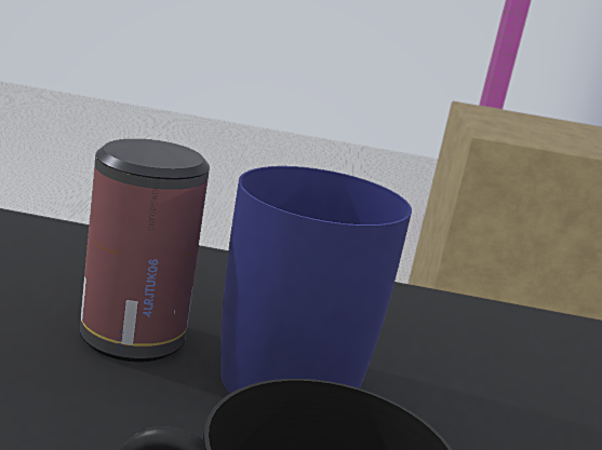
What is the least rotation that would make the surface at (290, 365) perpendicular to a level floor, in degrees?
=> Around 5°.
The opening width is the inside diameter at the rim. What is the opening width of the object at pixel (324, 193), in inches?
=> Around 4 inches.
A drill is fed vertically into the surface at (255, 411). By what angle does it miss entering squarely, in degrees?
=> Around 90°.
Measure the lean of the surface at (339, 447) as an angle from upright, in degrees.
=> Around 1°.
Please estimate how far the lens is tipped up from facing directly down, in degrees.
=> Around 71°.
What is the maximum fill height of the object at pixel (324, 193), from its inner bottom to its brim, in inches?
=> Around 5 inches.
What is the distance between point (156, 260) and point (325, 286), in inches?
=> Around 4 inches.
